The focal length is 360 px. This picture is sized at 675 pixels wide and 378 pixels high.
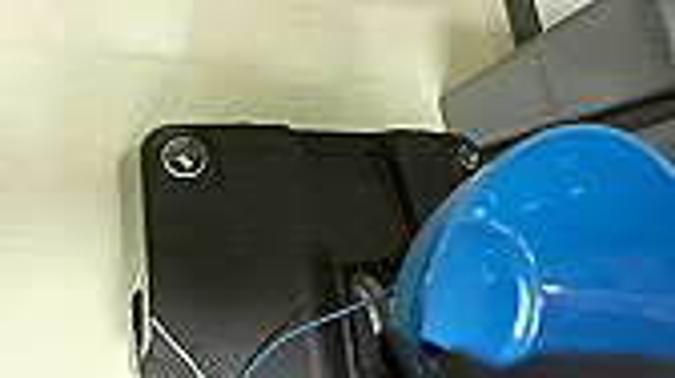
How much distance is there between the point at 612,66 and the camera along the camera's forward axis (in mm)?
772

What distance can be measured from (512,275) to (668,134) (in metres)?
0.812

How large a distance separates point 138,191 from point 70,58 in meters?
0.453

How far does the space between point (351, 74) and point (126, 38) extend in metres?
0.538

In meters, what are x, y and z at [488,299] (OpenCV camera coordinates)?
(0.078, 0.057, 0.189)

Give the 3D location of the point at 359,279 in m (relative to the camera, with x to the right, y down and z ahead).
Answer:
(0.028, 0.113, 0.457)

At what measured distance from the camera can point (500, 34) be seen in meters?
1.269

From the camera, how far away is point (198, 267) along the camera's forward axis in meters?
0.447

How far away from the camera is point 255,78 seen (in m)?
0.872

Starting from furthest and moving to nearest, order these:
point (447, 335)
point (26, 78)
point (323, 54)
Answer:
point (323, 54)
point (26, 78)
point (447, 335)

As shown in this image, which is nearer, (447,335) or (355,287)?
(447,335)

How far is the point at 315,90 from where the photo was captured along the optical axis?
946 mm

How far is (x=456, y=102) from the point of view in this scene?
103.0 centimetres

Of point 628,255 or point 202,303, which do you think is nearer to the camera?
point 628,255

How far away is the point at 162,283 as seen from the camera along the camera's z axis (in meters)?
0.426

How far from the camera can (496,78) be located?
0.927 m

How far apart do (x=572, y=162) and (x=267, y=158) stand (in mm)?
417

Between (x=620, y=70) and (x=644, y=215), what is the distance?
2.580 ft

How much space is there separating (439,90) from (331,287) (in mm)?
862

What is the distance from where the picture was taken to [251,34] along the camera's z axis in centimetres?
89.1

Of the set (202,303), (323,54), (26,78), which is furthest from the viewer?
(323,54)

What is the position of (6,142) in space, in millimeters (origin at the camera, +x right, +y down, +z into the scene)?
(-576, -81, 633)

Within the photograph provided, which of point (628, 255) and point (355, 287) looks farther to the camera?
point (355, 287)
